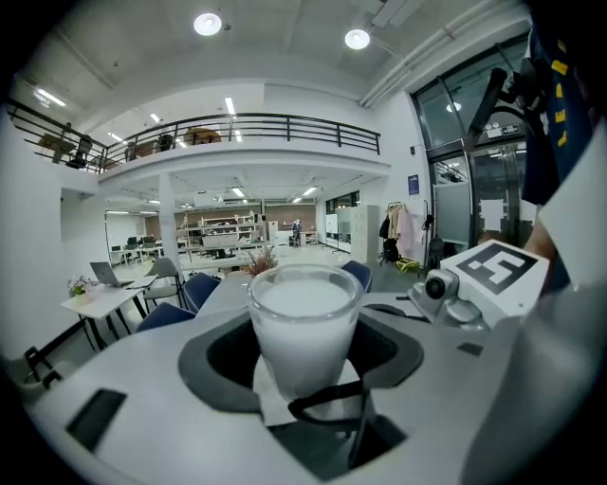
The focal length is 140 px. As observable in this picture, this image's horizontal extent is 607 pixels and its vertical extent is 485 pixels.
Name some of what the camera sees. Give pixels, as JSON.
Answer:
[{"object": "white cup", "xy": [306, 322]}]

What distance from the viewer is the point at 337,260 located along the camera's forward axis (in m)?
4.860

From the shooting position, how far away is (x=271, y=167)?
286.9cm

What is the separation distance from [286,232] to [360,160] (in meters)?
3.935

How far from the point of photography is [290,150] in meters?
2.654

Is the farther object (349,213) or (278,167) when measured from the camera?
(349,213)

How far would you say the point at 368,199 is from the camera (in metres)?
4.443

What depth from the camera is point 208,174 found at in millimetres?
3369

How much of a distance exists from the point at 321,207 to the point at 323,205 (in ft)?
0.508

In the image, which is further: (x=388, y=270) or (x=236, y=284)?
(x=388, y=270)

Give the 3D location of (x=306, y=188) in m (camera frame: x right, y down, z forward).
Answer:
(0.127, -2.001, 5.244)

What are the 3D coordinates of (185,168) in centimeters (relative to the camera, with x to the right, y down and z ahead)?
(-237.5, -146.5, 222.0)

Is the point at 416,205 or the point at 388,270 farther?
the point at 388,270

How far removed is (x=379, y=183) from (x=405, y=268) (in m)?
2.587

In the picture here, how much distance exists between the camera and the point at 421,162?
245.2cm

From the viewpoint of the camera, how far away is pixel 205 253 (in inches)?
249.46

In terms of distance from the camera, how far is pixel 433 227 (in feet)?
8.599

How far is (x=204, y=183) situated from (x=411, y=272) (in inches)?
243.74
